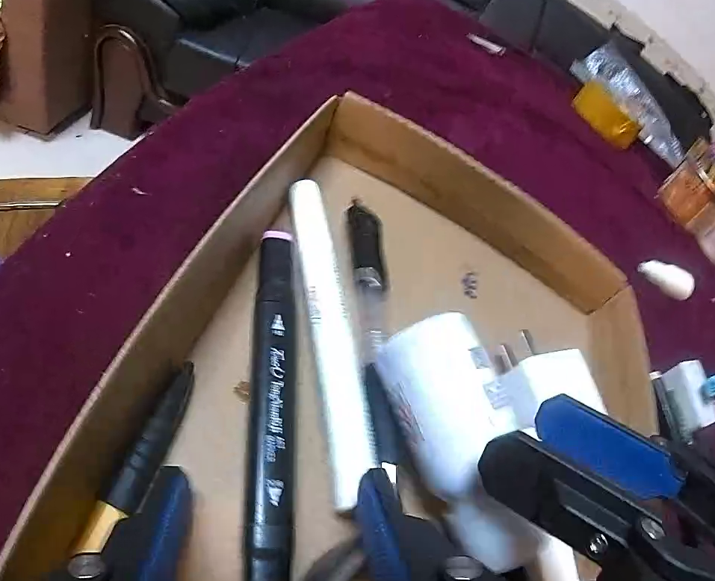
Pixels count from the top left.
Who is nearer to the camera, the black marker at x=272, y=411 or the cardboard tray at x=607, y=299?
The black marker

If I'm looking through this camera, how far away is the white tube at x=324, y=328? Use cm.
15.7 cm

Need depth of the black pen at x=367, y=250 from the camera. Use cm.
19.9 cm

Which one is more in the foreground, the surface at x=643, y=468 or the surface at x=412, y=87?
The surface at x=643, y=468

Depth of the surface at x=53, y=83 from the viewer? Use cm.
100.2 cm

